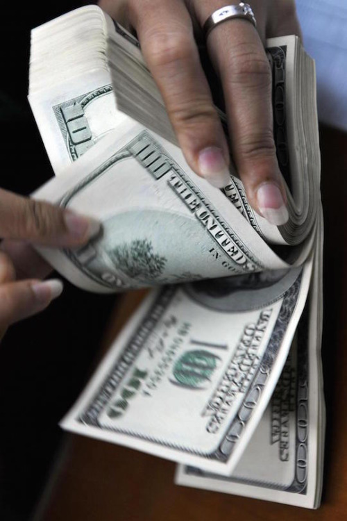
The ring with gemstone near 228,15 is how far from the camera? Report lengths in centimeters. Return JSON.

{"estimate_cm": 30.6}

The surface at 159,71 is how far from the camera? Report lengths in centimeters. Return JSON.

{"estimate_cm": 29.0}

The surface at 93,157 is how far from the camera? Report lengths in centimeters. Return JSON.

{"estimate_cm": 32.0}

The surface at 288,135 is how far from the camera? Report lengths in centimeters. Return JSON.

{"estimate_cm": 31.8}

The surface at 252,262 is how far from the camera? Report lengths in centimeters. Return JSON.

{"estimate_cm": 32.6}

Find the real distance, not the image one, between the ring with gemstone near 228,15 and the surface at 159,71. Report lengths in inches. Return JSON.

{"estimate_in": 1.6}

